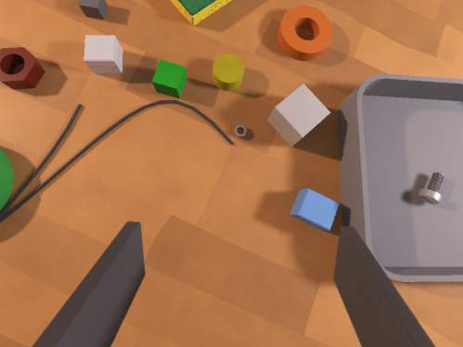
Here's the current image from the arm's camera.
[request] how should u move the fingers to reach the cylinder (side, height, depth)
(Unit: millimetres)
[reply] left: 18 mm / up: 58 mm / forward: 254 mm
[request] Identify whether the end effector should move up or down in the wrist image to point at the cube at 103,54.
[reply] up
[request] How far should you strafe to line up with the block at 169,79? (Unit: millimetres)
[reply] left: 81 mm
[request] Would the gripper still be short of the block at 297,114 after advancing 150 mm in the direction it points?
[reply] yes
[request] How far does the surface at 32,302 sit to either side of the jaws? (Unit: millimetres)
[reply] left: 208 mm
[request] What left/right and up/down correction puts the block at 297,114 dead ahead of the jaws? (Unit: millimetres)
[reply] right: 58 mm / up: 15 mm
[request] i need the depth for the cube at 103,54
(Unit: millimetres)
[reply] roughly 310 mm
